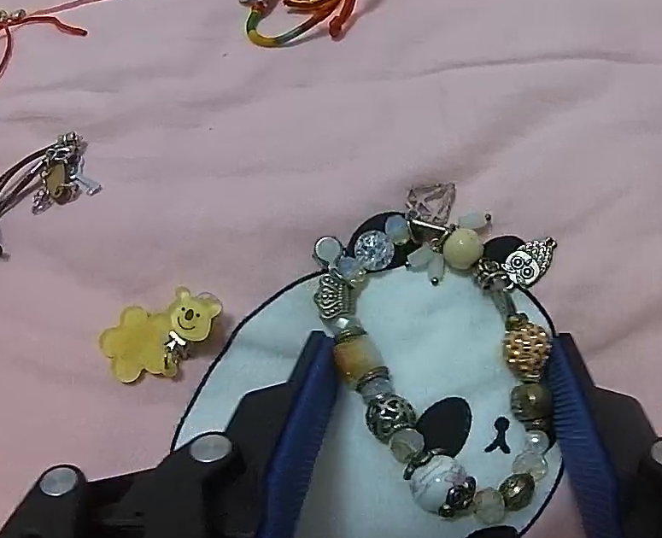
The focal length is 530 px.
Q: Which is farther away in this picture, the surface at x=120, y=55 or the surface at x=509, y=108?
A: the surface at x=120, y=55
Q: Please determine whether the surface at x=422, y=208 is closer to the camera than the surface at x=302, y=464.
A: no
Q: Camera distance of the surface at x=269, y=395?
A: approx. 3.8 inches
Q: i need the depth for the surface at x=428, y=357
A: approx. 4.3 inches
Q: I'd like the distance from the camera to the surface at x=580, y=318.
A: approx. 4.2 inches
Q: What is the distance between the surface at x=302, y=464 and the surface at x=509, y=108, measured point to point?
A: approx. 4.4 inches
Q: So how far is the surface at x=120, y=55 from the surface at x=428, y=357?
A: approx. 6.4 inches
